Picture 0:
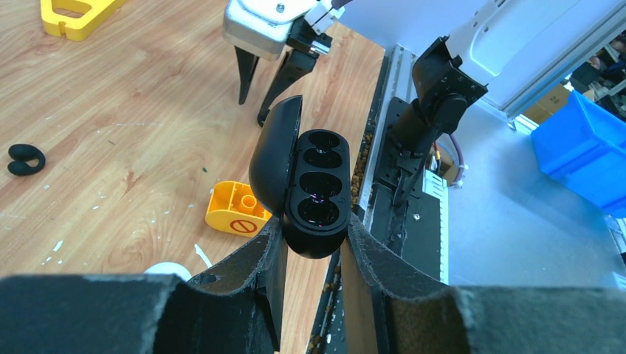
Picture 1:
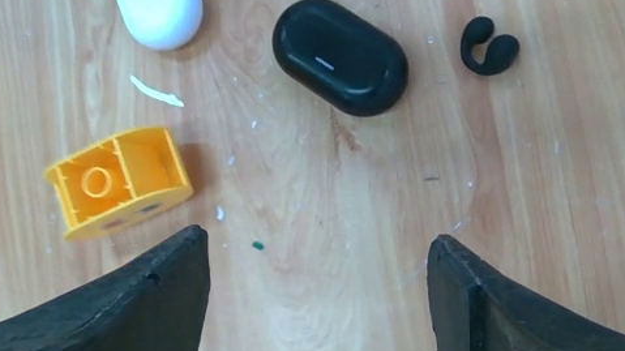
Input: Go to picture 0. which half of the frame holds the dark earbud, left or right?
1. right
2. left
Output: 2
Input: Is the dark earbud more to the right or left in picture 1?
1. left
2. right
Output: 2
